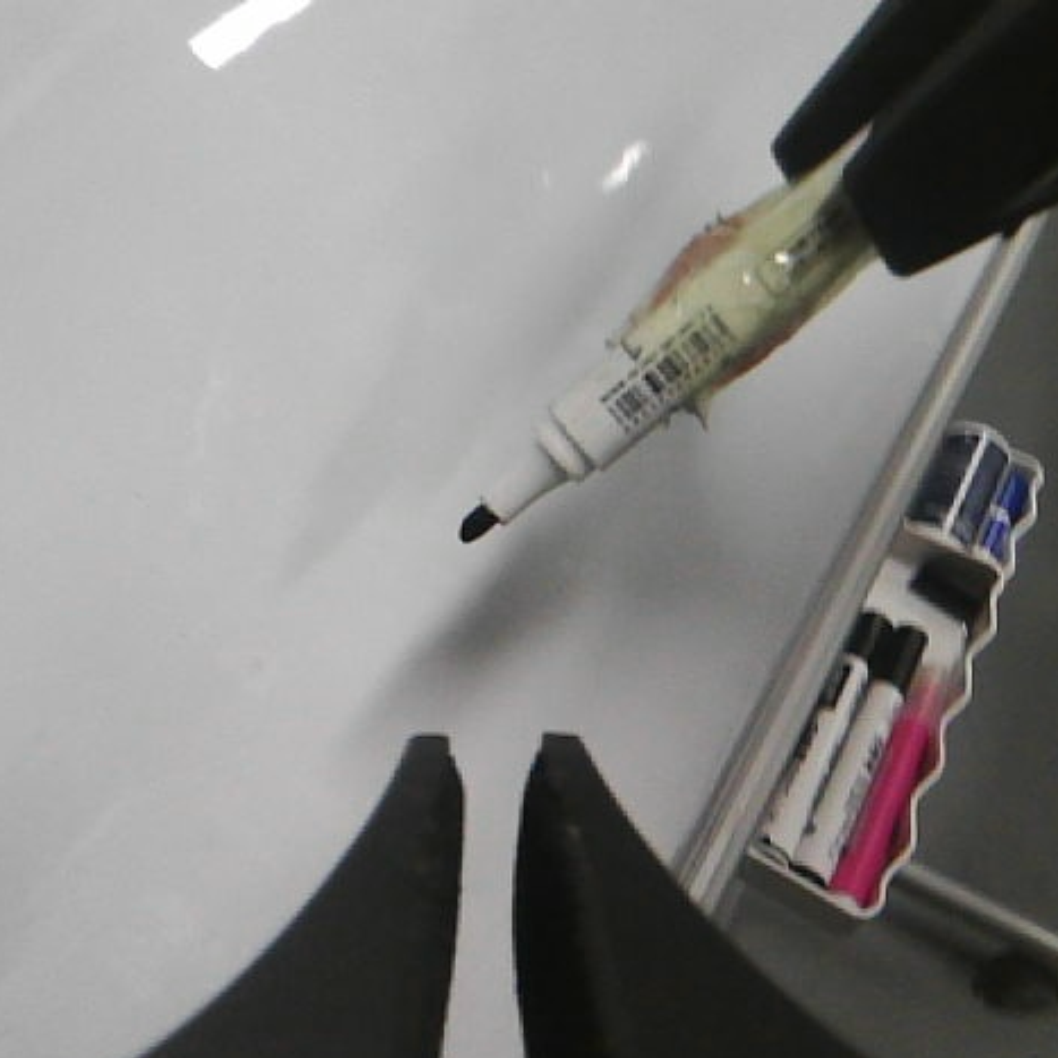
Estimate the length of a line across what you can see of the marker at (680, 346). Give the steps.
True size ≈ 8.6 cm
Edge pixels: (468, 542), (844, 195)
Size in pixels = √((844 − 468)² + (542 − 195)²) = 512 px
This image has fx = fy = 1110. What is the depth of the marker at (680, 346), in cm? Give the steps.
Distance = focal length × true size / size in pixels = 1110 × 8.6 / 512 = 18.6 cm
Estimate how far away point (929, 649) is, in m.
0.52
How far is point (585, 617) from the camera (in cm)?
27.2
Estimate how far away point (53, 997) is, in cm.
18.0
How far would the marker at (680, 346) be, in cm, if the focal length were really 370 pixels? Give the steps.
Distance = focal length × true size / size in pixels = 370 × 8.6 / 512 = 6.2 cm
